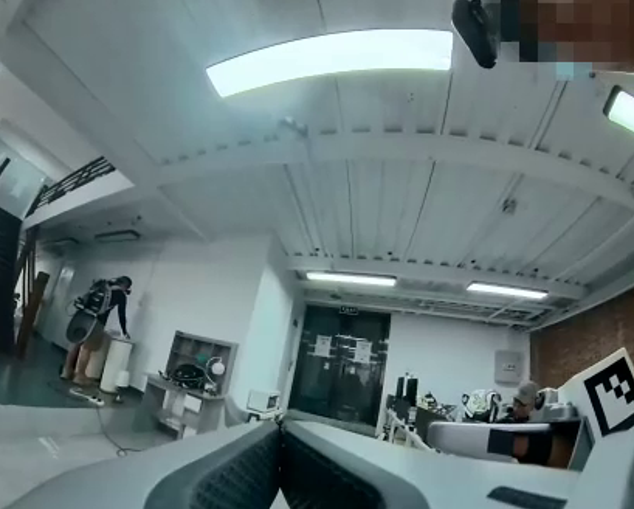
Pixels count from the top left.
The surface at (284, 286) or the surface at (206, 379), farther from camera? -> the surface at (284, 286)
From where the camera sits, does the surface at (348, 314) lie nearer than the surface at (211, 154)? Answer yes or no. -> no
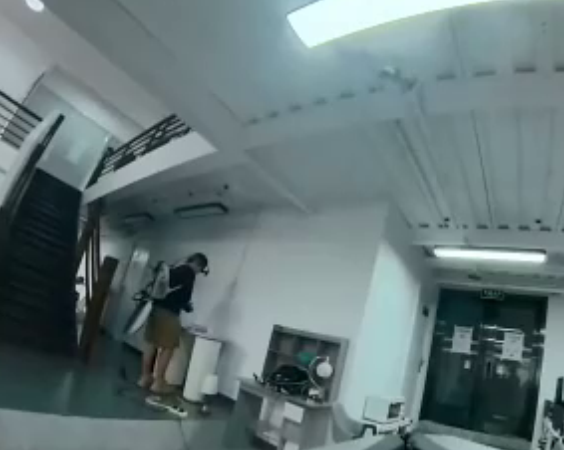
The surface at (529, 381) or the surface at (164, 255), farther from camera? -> the surface at (164, 255)
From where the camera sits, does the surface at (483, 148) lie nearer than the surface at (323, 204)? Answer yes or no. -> yes
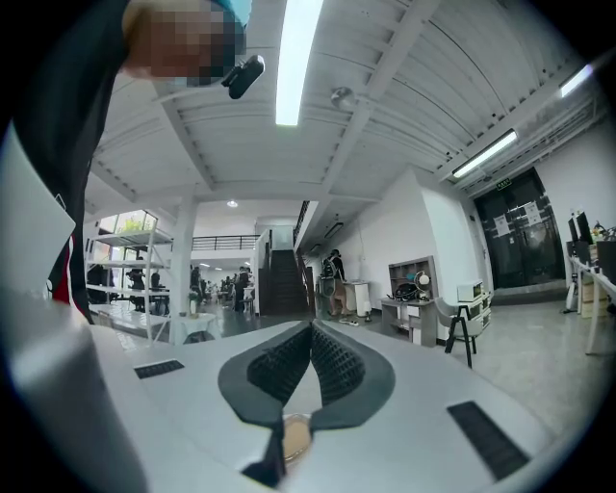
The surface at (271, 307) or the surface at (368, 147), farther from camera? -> the surface at (271, 307)
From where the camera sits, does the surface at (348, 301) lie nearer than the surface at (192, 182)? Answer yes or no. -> no
